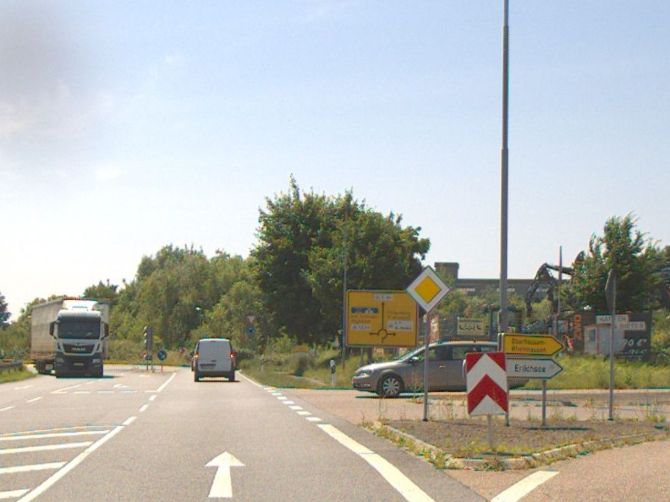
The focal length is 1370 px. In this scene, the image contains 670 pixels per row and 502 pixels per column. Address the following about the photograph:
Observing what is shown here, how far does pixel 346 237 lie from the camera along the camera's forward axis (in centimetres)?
7117

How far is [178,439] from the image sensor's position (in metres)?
21.4

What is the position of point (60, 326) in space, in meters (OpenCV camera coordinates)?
(-14.28, 3.74, 70.38)

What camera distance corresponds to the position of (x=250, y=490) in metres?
14.2

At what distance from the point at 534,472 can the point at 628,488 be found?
1.52 m

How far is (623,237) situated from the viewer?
178 ft

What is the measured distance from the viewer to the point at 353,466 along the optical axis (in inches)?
659

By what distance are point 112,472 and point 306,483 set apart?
2.65 m

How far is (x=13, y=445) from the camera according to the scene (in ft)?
66.2

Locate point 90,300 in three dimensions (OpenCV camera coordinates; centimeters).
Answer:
(-1324, 256, 7323)

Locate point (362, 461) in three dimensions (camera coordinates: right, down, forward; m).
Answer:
(0.35, 2.55, 17.34)

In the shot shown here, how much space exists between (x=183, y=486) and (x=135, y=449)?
4974 millimetres

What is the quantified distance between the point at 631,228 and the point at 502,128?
21.0 m

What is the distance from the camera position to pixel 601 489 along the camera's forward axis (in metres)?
14.4

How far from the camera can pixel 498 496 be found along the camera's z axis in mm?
13693

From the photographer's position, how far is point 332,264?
71061mm

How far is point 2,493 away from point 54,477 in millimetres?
1917
